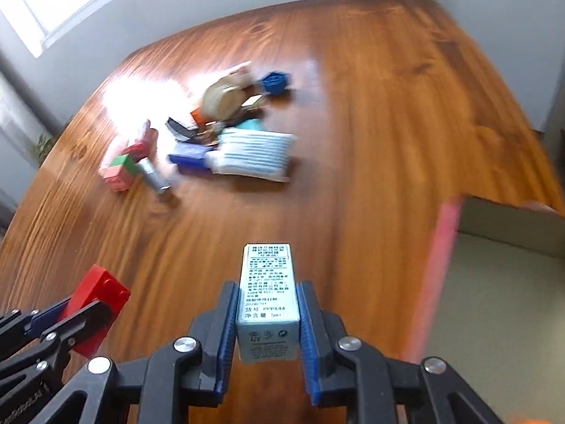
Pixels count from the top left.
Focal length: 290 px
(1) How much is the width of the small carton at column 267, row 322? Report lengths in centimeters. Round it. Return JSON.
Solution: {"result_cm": 2}
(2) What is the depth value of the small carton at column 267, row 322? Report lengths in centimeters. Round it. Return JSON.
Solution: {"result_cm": 10}
